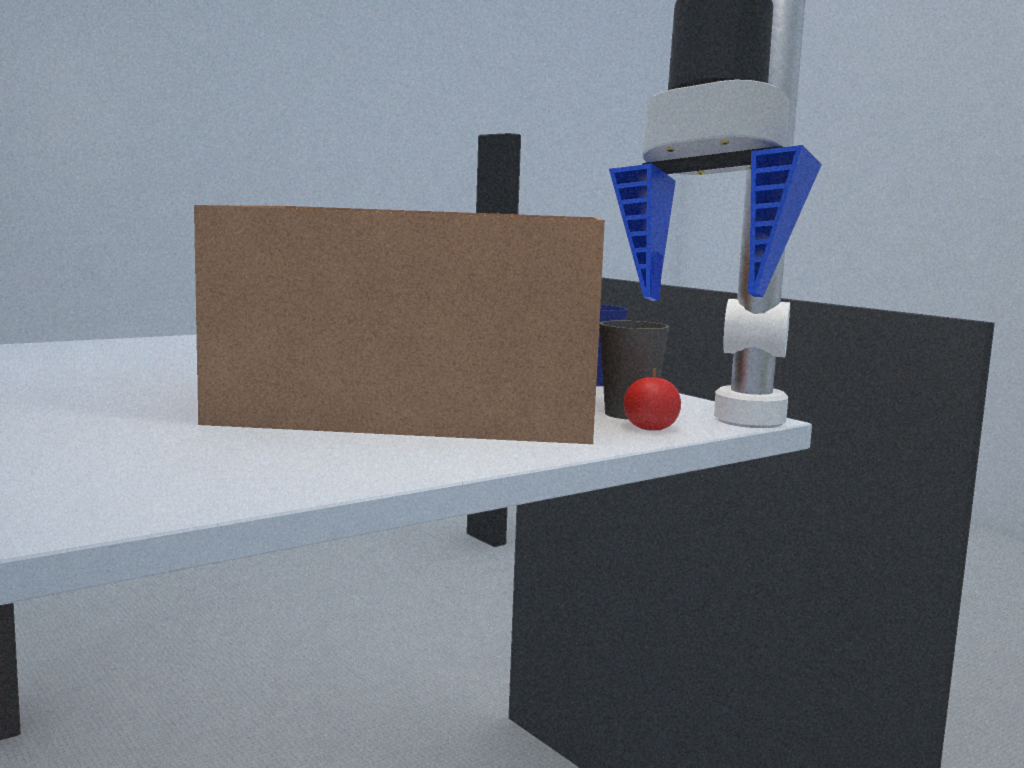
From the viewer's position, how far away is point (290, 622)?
272.9cm

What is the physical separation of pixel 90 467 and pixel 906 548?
111.3 centimetres

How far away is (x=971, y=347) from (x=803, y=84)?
3.48 m

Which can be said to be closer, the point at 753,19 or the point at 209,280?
the point at 753,19

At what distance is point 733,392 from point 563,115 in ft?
12.96

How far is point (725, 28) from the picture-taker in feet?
1.88

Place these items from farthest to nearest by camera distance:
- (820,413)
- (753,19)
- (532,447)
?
(820,413) > (532,447) > (753,19)

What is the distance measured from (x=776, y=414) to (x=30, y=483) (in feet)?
2.42

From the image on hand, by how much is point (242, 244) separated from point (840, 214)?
12.497 ft

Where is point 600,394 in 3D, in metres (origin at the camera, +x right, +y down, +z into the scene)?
(0.112, 0.013, 1.258)

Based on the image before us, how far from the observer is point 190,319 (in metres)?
4.16

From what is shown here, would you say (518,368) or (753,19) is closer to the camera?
(753,19)

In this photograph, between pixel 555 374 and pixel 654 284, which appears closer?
pixel 654 284

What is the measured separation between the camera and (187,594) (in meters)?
2.89

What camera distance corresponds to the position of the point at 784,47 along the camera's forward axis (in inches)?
40.24

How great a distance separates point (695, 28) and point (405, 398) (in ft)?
1.69

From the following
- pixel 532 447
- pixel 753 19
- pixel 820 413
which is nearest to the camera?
pixel 753 19

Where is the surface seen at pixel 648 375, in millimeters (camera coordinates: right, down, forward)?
(151, -9, 1102)

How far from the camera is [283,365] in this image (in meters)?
0.99

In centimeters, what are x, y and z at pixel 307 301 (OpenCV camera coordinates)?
(-20.2, -8.1, 98.2)

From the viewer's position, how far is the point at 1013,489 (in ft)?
12.07

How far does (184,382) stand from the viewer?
1237 mm

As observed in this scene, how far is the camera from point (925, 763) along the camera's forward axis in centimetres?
144.0
